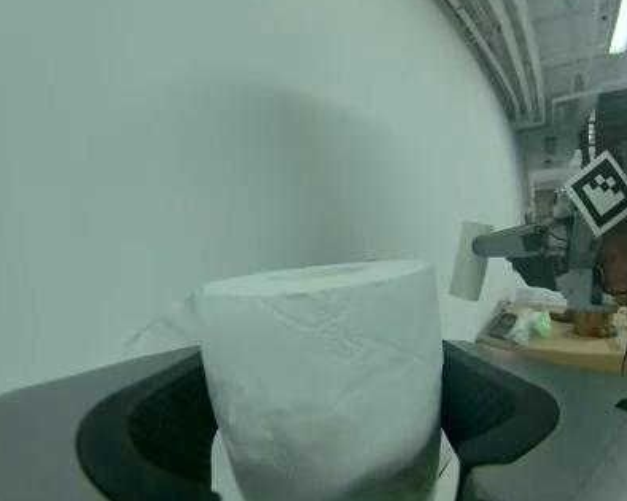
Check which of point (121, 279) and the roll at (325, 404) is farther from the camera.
Point (121, 279).

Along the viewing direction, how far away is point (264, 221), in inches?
Around 11.8 in.

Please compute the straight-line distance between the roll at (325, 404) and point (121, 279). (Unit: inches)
Around 9.6 in.

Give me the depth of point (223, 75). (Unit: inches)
Around 9.8 in.

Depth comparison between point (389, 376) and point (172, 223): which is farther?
Point (172, 223).

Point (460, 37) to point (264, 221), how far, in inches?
Around 63.8 in.

